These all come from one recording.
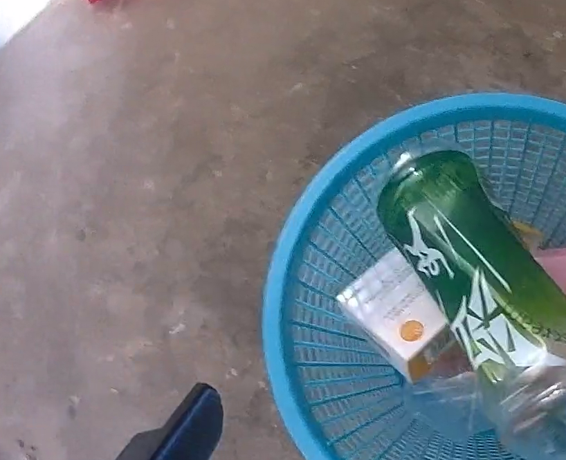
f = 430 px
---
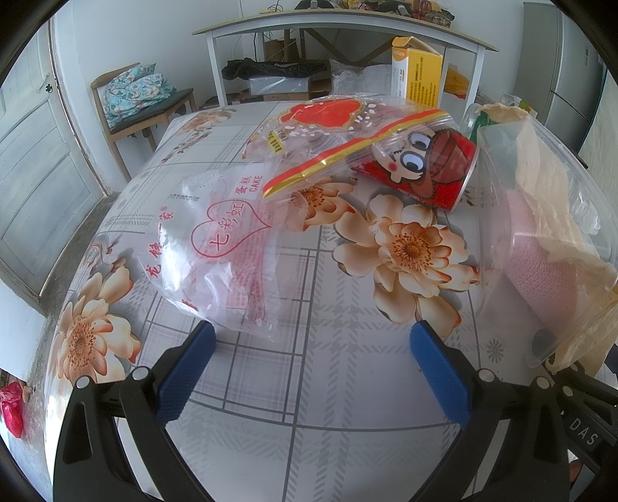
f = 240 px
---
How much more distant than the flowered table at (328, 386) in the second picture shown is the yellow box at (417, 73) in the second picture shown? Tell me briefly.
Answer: Approximately 36mm.
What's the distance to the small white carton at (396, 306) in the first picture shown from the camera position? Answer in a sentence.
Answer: That's 253mm.
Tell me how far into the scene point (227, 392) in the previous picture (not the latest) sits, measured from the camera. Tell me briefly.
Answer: 450mm, roughly.
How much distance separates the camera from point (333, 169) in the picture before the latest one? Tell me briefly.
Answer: Depth: 248mm.
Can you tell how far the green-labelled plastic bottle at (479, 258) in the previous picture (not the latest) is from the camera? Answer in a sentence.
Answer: I'd estimate 190mm.
